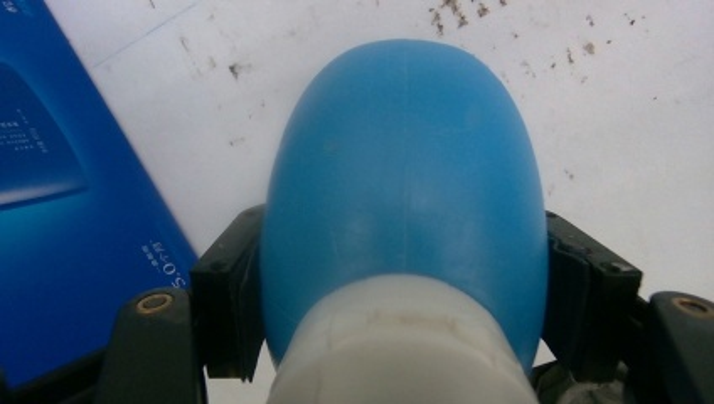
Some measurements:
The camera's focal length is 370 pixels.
- i need the depth for the blue bottle at (404, 192)
Give it in millimetres.
= 72
- Find the distance between the spot at pixel (81, 342) and the camera. Give it in millimetres.
= 158
- Who is nearer to the camera, the spot at pixel (174, 249) or the spot at pixel (27, 148)?
= spot at pixel (27, 148)
- Along the viewing direction, how far away is the spot at pixel (285, 49)? Give it in millimetres.
= 207
- Please tell me whether the spot at pixel (689, 356) or the spot at pixel (532, 96) is farther from the camera.
= spot at pixel (532, 96)
- Checking: how far is the spot at pixel (174, 322) from my camera right now? Give it in millimetres.
= 62
- dist the blue bottle at (404, 192) to the spot at pixel (532, 96)? Give it in millimetres.
= 167
